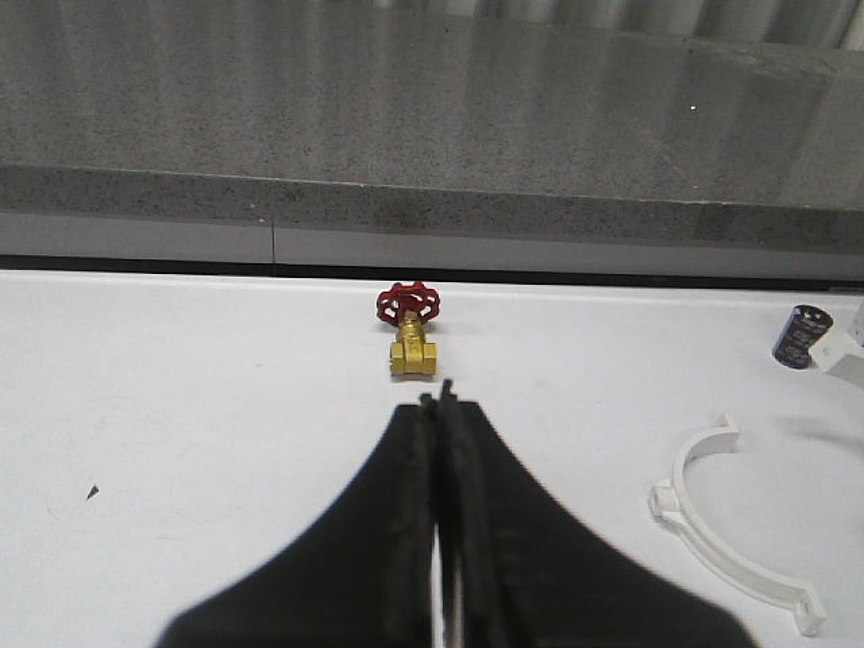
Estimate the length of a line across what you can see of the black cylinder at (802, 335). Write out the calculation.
Physical span ≈ 5.4 cm
Opposite edges: (787, 366), (816, 308)
Apparent span = sqrt((816 - 787)^2 + (366 - 308)^2) = 65 px
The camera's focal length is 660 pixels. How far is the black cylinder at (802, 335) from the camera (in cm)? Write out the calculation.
Depth = focal length * physical span / apparent span = 660 * 5.4 / 65 = 54.8 cm
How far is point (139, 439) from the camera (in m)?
0.429
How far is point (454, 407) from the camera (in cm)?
11.9
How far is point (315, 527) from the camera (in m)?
0.078
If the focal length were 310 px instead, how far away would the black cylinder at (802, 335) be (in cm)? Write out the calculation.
Depth = focal length * physical span / apparent span = 310 * 5.4 / 65 = 25.8 cm
